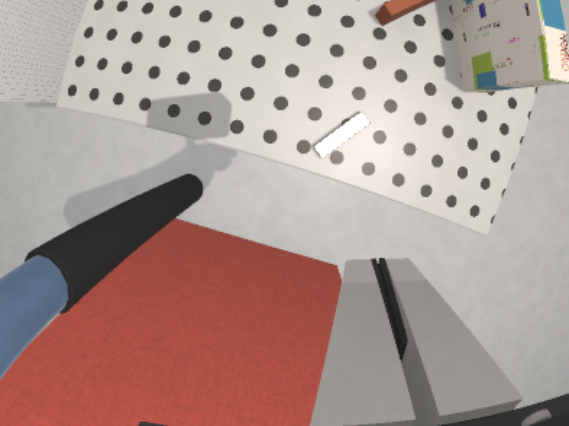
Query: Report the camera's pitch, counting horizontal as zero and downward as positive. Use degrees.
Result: 76
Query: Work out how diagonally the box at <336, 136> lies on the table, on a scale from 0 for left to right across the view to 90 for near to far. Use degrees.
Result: 39
